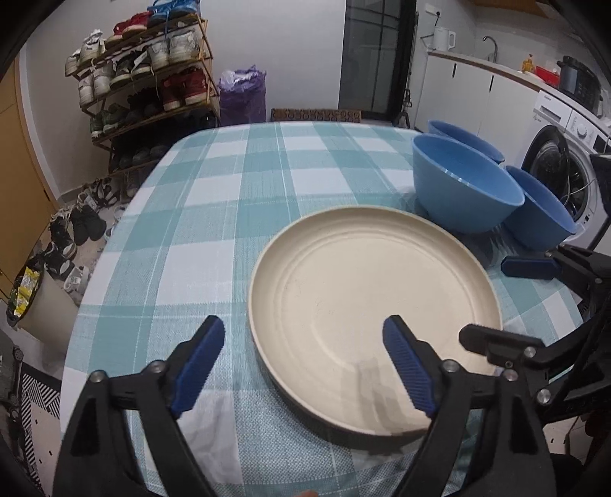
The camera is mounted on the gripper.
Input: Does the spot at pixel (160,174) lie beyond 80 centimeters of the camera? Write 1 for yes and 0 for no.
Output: 0
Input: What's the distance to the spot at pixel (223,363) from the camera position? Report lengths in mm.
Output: roughly 154 millimeters
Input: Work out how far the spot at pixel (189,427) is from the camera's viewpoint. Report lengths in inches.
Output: roughly 4.6 inches
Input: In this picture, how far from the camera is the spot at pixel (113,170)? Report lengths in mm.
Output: roughly 862 millimeters
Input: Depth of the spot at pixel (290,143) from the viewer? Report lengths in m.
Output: roughly 0.418 meters
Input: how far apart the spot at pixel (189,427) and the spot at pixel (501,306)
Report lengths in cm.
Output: roughly 31.4 centimeters
